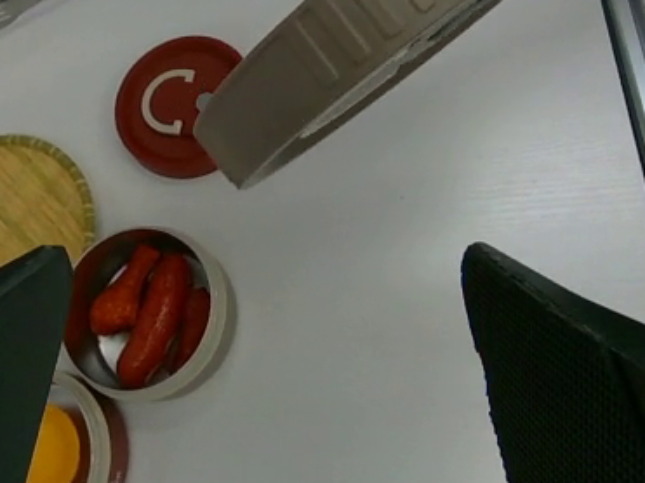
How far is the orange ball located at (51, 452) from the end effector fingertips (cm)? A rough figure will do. ~36 cm.
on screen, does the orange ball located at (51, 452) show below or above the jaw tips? Below.
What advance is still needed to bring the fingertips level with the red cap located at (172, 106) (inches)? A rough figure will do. ~12 in.
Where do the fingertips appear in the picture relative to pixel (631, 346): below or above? Above.
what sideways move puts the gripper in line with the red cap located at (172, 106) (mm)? 69 mm left.
